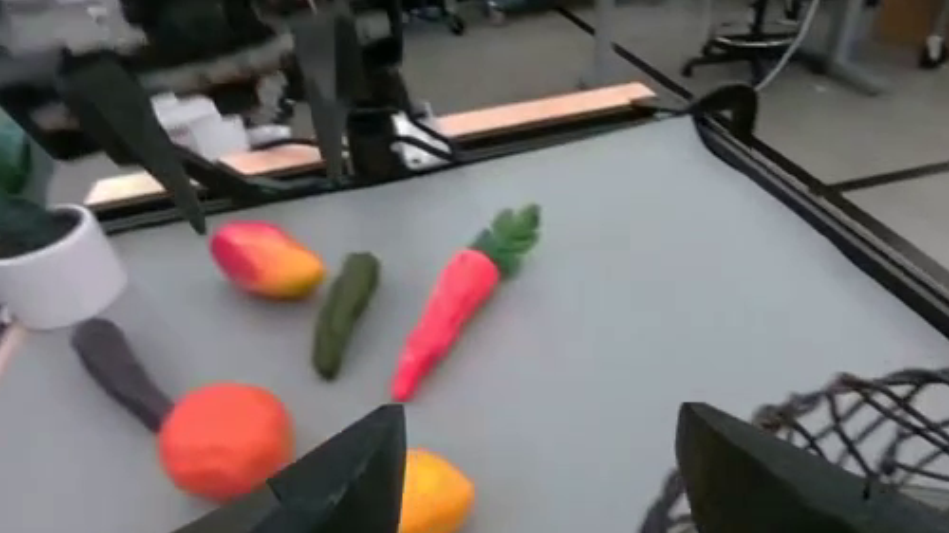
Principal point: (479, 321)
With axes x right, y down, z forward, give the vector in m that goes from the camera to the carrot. (-0.022, -0.008, 0.455)
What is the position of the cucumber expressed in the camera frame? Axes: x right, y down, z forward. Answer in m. (-0.106, -0.012, 0.480)
